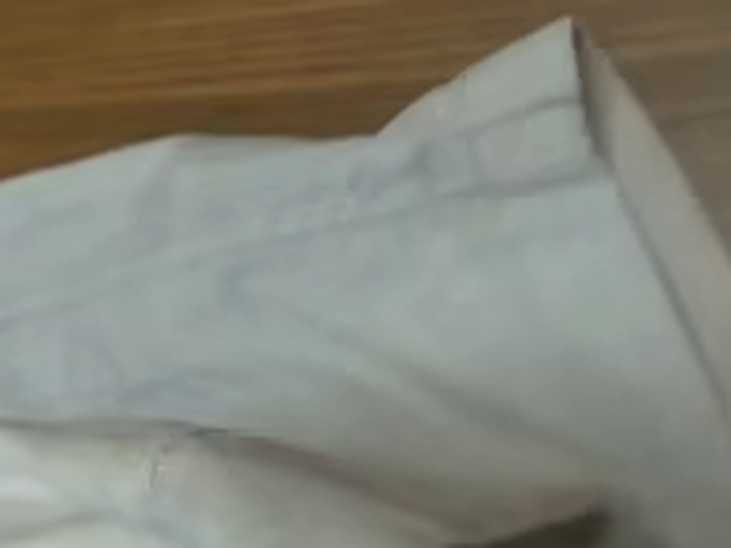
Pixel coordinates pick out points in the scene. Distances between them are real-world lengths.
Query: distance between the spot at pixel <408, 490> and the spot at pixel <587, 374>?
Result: approximately 0.048 m
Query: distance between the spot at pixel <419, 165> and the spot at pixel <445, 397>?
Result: approximately 0.054 m
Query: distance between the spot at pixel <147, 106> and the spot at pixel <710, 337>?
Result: approximately 0.162 m
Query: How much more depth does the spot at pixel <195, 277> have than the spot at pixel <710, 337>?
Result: approximately 0.049 m
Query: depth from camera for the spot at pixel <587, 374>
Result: approximately 0.268 m
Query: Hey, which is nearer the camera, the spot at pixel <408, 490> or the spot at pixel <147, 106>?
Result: the spot at pixel <408, 490>
